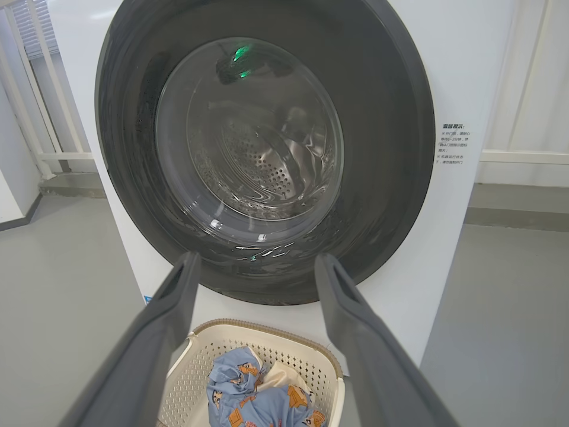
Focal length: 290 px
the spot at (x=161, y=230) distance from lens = 0.481 metres
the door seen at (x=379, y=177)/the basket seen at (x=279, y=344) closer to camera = The door
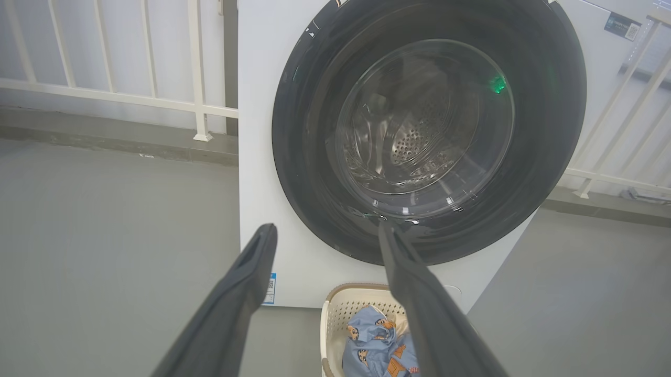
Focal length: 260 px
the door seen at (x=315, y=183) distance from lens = 0.422 metres
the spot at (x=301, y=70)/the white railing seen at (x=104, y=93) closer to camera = The spot at (x=301, y=70)
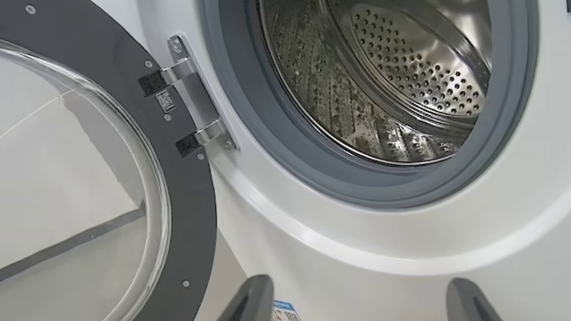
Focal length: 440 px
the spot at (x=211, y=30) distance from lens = 0.476 metres
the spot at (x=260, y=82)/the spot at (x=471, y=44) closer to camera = The spot at (x=260, y=82)
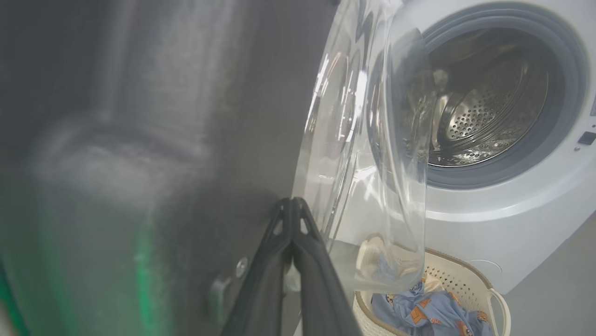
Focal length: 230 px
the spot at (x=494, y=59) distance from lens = 0.363 metres
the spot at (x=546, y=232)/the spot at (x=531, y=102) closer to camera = The spot at (x=531, y=102)
